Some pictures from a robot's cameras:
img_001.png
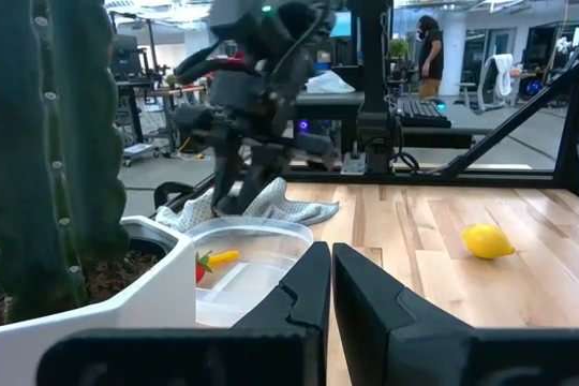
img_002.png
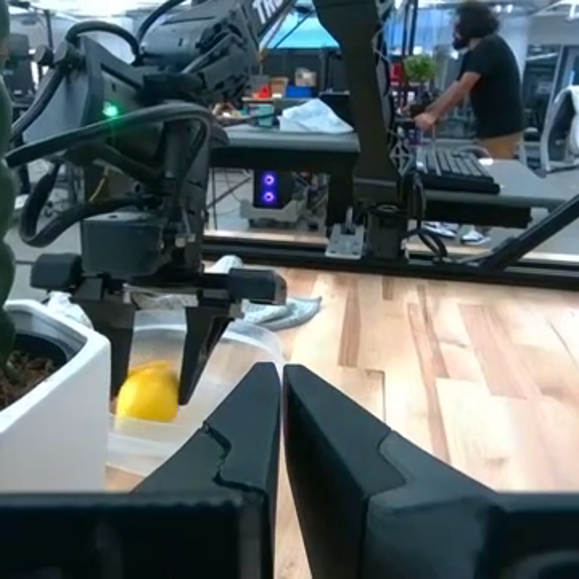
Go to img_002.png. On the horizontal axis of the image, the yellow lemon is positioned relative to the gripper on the left.
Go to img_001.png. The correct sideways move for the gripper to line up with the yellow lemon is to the right.
